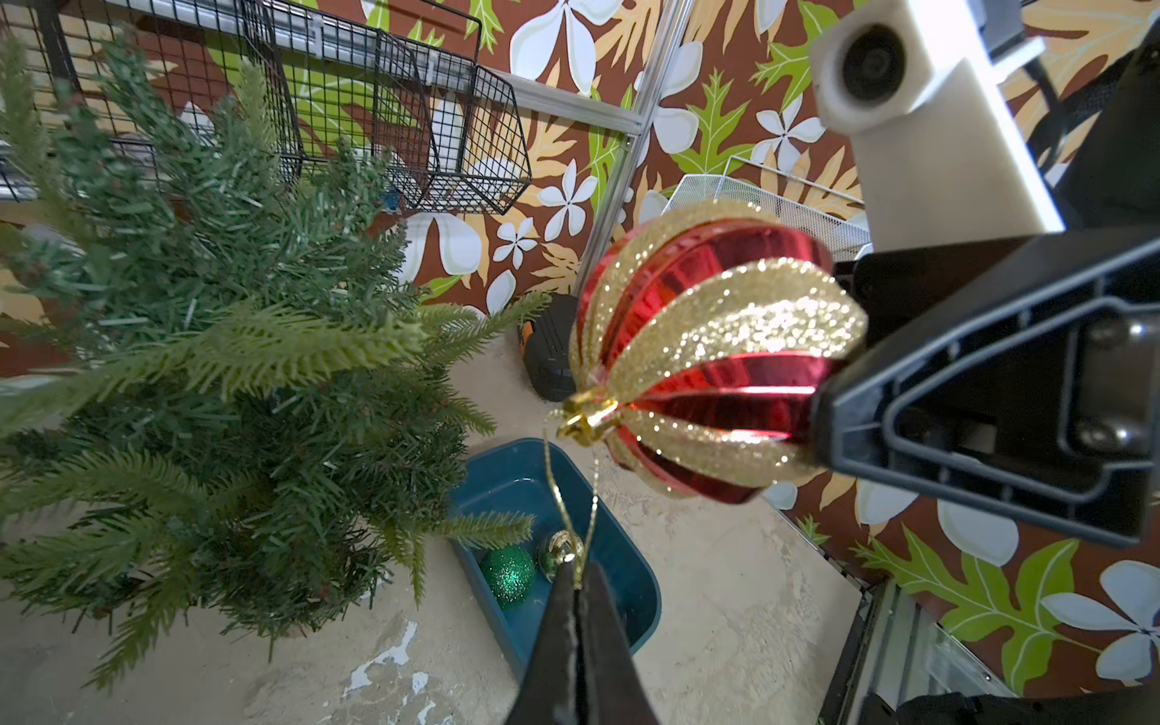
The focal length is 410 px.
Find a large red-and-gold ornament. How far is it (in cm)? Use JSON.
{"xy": [719, 323], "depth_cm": 8.1}
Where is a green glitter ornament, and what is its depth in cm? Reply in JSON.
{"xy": [509, 570], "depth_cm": 39.7}
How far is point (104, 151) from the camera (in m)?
0.12
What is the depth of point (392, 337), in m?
0.11
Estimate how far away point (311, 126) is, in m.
0.44
